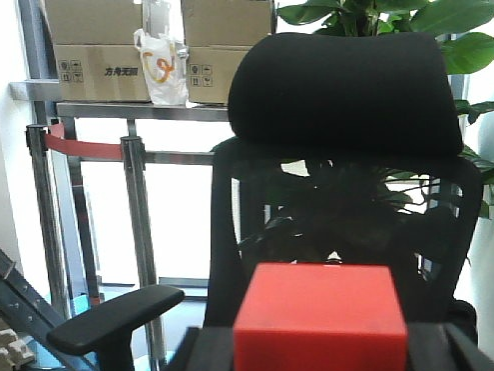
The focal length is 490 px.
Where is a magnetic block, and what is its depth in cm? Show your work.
Position in the image: (320, 329)
Edges: (234, 365), (403, 370)
Apparent span = sqrt((403 - 234)^2 + (370 - 365)^2) = 169 px
True span: about 3.0 cm
Distance from the camera = focal length * true span / apparent span = 490 * 3.0 / 169 = 8.7 cm
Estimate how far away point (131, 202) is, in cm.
141.0
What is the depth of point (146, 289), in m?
0.841
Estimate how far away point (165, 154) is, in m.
1.456
